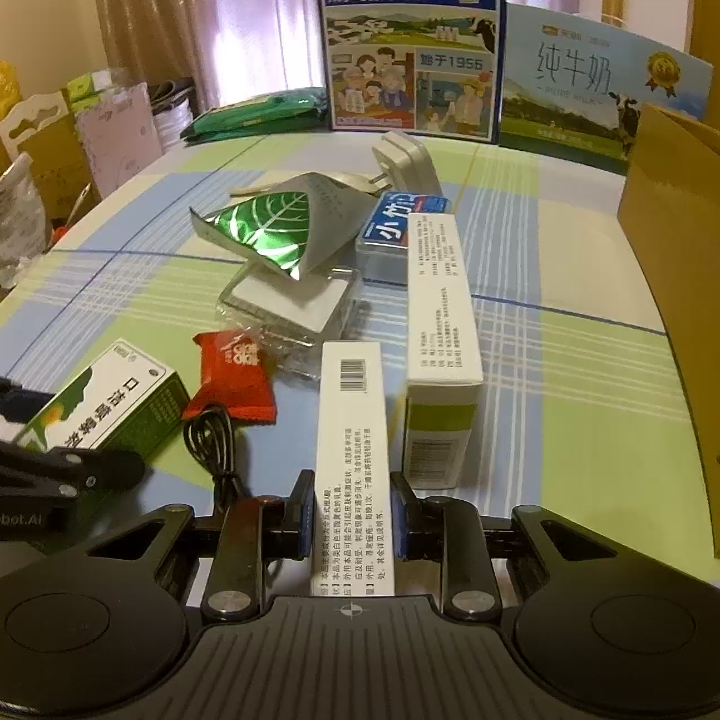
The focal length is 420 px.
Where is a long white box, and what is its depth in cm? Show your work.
Position in the image: (354, 458)
Edges: (315, 468), (389, 468)
Apparent span = 389 − 315 = 74 px
True span ≈ 2.3 cm
Depth = focal length × true span / apparent span = 420 × 2.3 / 74 = 13.1 cm
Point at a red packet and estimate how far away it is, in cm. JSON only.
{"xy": [232, 380], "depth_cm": 20.4}
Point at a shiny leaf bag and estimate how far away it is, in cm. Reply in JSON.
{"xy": [269, 231], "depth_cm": 22.3}
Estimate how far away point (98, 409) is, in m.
0.17
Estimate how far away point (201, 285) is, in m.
0.29
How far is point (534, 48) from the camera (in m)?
0.33
